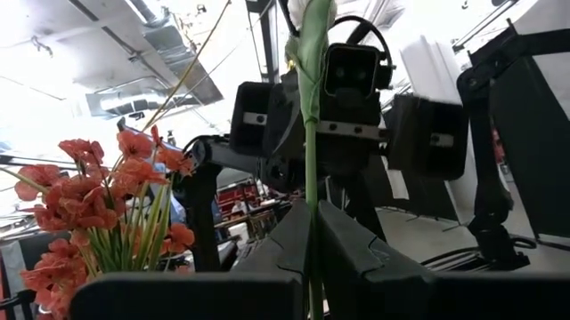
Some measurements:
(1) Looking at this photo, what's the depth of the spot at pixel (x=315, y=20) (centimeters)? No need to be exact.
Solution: roughly 13 centimeters
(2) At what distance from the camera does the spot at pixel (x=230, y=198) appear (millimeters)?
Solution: roughly 3954 millimeters
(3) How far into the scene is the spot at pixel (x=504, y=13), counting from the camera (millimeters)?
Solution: roughly 3094 millimeters
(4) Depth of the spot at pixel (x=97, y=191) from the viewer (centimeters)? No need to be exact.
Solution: roughly 23 centimeters
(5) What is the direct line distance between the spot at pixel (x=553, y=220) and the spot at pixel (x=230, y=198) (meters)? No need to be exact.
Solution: roughly 3.39 meters
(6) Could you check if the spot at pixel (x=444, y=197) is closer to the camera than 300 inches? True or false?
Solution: true
